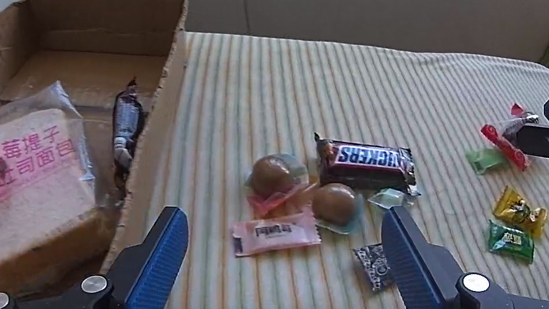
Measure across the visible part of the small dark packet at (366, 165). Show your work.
Real size ≈ 3.0 cm
Opposite edges: (363, 189), (369, 145)
Size in the image = sqrt((369 - 363)^2 + (189 - 145)^2) = 44 px
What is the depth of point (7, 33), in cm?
23.3
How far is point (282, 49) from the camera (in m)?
0.34
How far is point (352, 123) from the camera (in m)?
0.28
